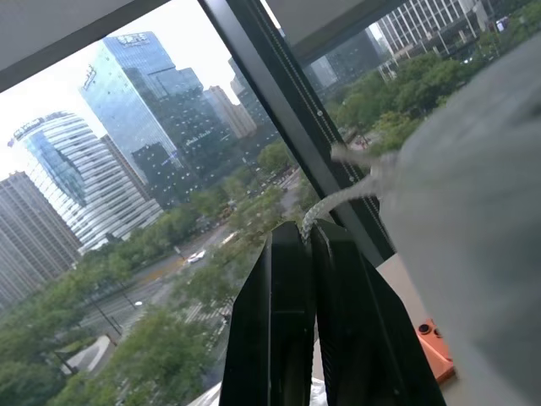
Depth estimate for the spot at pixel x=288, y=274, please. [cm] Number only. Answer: 7.1
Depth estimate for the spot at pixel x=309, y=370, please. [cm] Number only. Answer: 6.5
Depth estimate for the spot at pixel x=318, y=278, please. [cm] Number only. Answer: 7.6
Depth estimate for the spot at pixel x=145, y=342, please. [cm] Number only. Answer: 83.4
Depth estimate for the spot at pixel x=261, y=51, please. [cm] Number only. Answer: 75.7
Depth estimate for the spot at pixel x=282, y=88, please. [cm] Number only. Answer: 78.3
